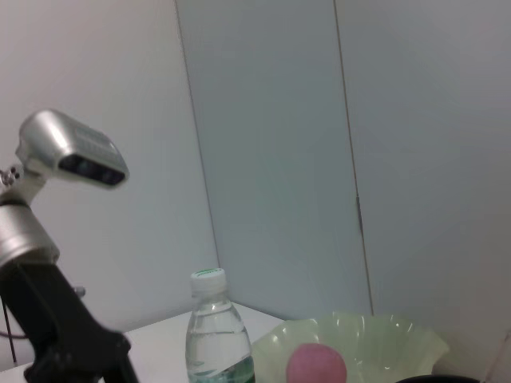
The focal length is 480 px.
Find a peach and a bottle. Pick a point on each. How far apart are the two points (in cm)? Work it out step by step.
Peach: at (317, 366), depth ~ 51.0 cm
Bottle: at (214, 336), depth ~ 41.7 cm
Offset in the image plane ~ 11.5 cm
Depth offset = 51.0 - 41.7 = 9.3 cm
Straight-line distance = sqrt(offset in the image plane**2 + depth offset**2) = sqrt(11.5**2 + 9.3**2) = 14.8 cm
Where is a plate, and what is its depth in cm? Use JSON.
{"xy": [399, 344], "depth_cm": 57.4}
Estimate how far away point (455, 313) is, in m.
0.538
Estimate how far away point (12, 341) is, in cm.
78.6
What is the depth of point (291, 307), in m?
0.791
